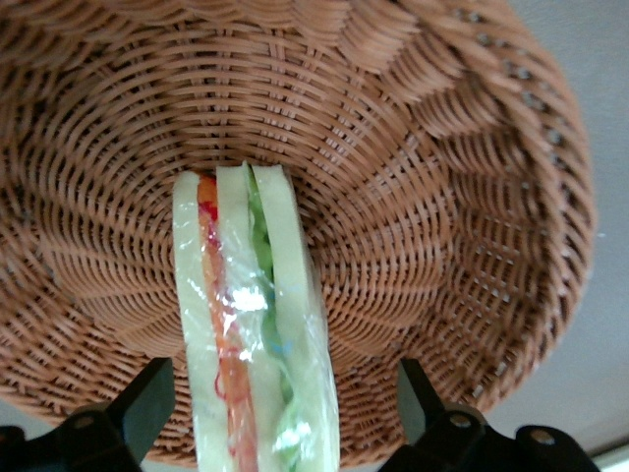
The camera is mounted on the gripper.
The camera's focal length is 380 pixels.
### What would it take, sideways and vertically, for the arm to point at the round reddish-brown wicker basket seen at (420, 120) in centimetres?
5 right; 10 up

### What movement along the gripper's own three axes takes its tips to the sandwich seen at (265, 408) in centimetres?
1 left; 0 down; 3 back

